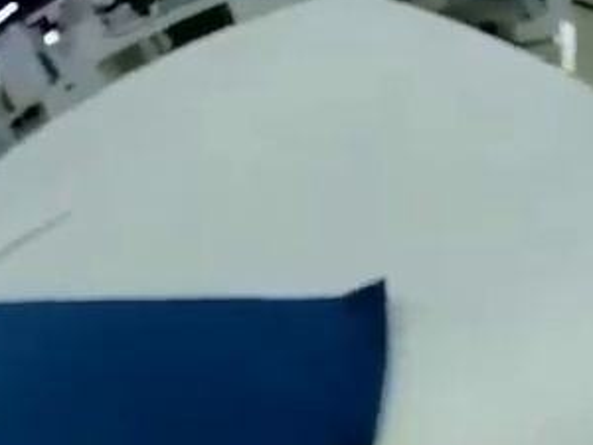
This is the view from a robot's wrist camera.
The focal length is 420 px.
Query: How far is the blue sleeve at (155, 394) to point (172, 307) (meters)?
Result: 0.052
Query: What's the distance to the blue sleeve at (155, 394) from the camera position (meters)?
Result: 0.166
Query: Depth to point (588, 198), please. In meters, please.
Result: 0.171
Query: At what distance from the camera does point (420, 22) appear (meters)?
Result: 0.477
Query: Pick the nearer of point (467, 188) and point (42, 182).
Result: point (467, 188)
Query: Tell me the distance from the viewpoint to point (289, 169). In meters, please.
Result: 0.276
